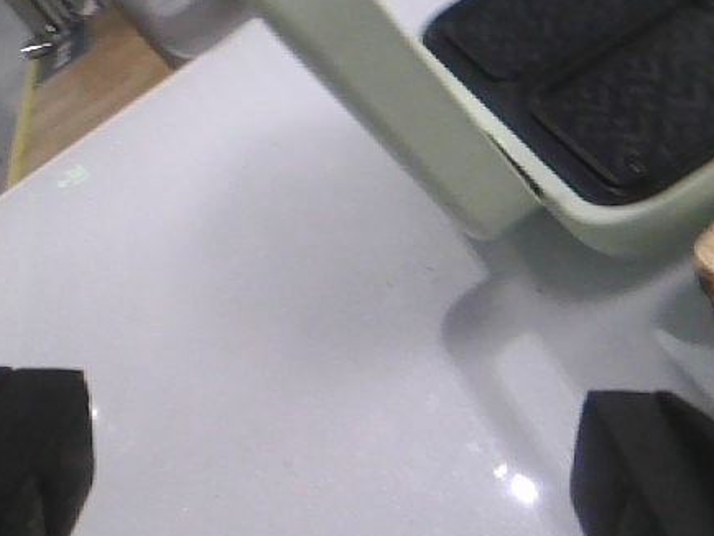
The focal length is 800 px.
Input: Compute the norm of the vector from point (367, 163) to point (449, 268).
[A] 5.4 inches [B] 10.8 inches
Output: A
Input: From the camera's viewpoint, is point (155, 296) closer in than point (362, 18)?
[A] No [B] Yes
Output: A
Input: Depth to point (323, 510), please.
[A] 15.7 inches [B] 9.4 inches [C] 26.4 inches
Output: A
Input: Guess how far point (109, 183) is from the lens.
[A] 59.8 inches [B] 29.6 inches
Output: B
Input: Depth of point (367, 163) from the viewer?
[A] 22.2 inches [B] 12.5 inches [C] 7.1 inches [D] 39.3 inches
Output: A
